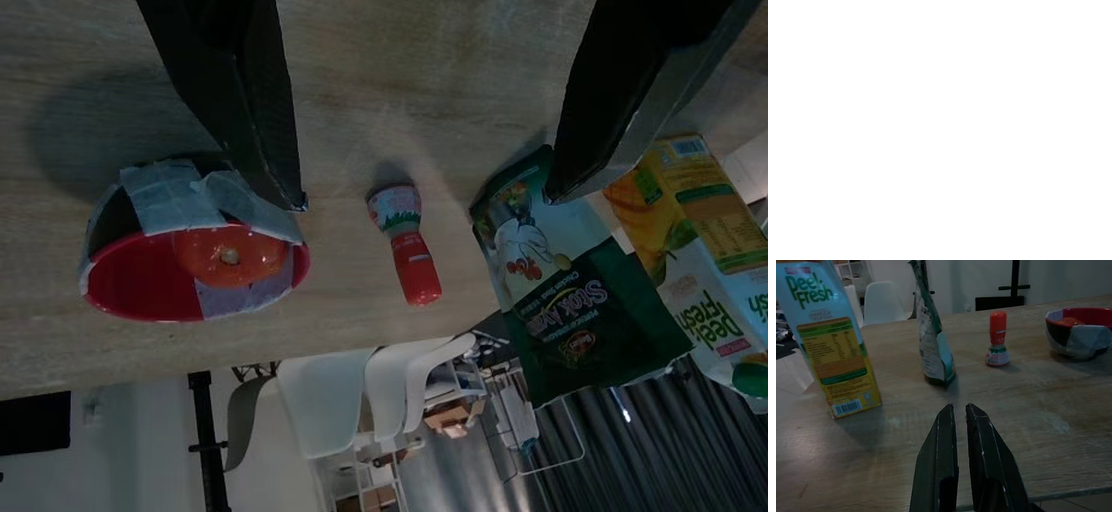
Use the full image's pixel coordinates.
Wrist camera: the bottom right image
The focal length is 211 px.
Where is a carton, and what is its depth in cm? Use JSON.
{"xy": [825, 339], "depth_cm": 23.3}
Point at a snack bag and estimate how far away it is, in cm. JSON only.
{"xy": [930, 339], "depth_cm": 28.3}
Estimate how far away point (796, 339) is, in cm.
22.4
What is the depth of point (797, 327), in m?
0.22
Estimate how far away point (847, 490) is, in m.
0.19
